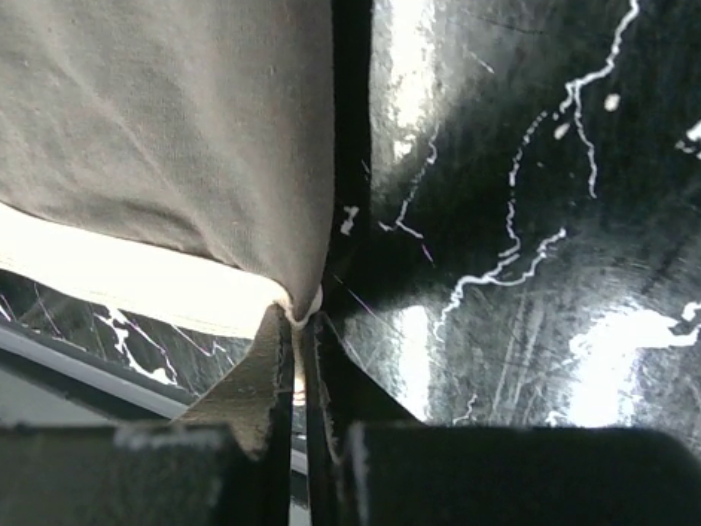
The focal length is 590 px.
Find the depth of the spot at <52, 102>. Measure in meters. approximately 0.144 m
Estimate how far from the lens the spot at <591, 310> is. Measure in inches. approximately 4.6 in
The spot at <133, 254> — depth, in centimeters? approximately 16.1 cm
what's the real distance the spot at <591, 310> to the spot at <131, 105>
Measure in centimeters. approximately 10.9 cm
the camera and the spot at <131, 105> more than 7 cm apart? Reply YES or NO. YES
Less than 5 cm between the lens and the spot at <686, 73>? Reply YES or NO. NO
